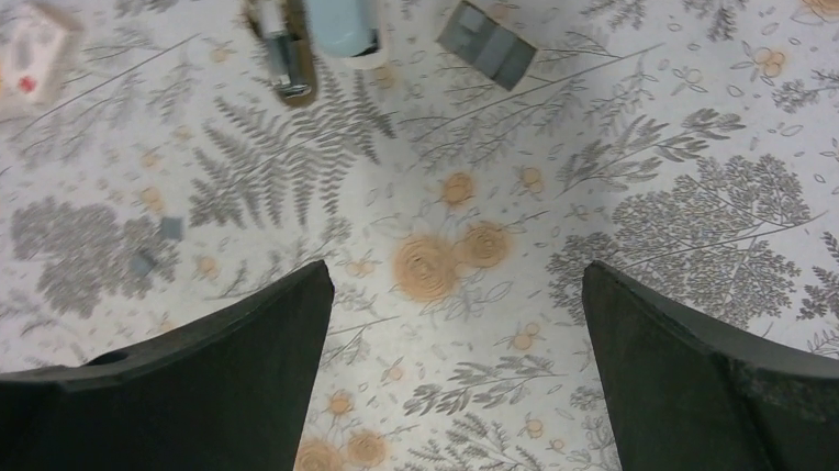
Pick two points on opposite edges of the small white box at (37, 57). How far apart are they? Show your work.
Real size ≈ 6.2 cm
Endpoints: (24, 99), (54, 8)
Size in the image = √((54 − 24)² + (99 − 8)²) = 96 px
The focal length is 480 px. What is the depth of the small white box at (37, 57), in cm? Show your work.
Distance = focal length × real size / size in the image = 480 × 6.2 / 96 = 31.0 cm
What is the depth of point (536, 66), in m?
0.276
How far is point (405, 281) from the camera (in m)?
0.310
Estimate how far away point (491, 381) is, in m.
0.314
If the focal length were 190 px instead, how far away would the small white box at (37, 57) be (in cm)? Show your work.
Distance = focal length × real size / size in the image = 190 × 6.2 / 96 = 12.3 cm
